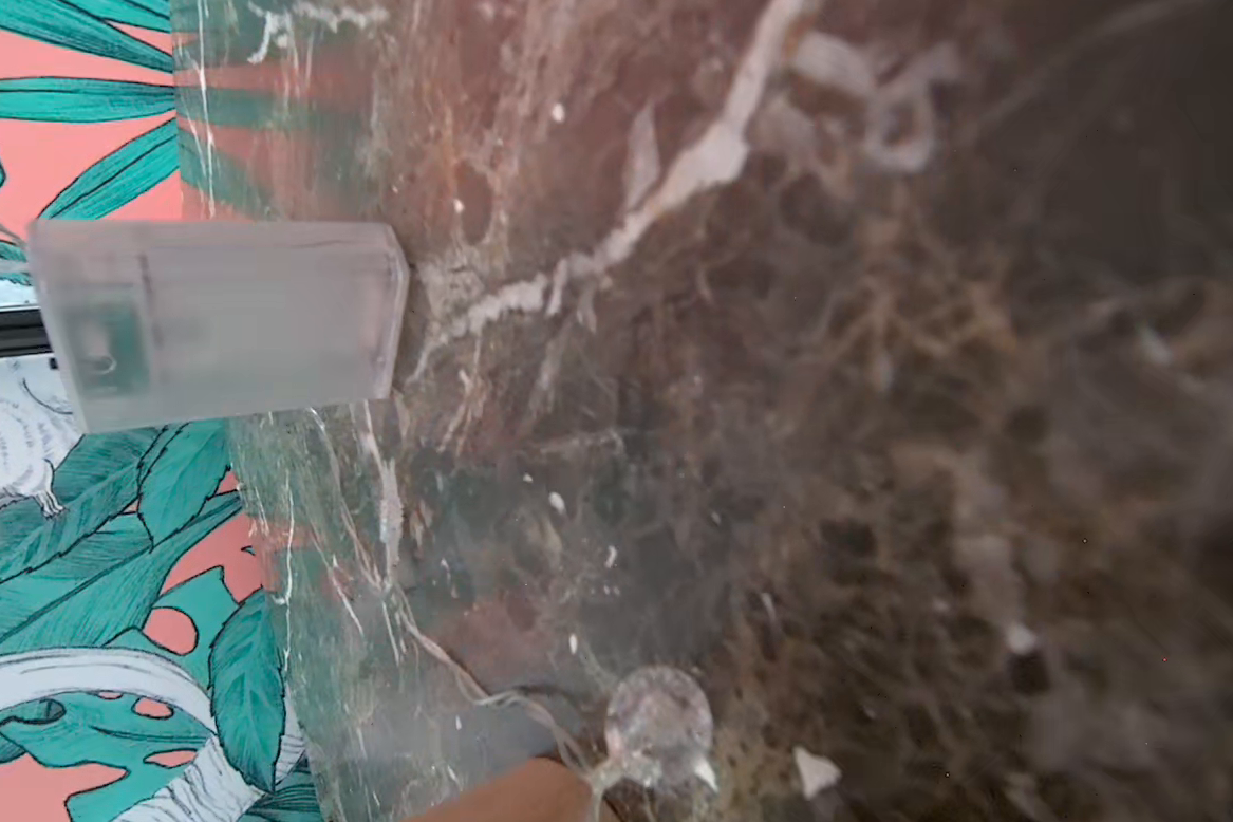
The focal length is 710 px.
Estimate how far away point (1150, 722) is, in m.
0.061
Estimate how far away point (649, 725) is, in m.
0.132
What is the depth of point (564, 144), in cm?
11.6
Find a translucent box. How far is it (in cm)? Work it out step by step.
Pixel: (208, 320)
Opposite edges: (218, 223), (218, 417)
Size in the image = 417 - 223 = 194 px
Physical size: about 4.9 cm
Depth = focal length * physical size / size in the image = 710 * 4.9 / 194 = 17.9 cm
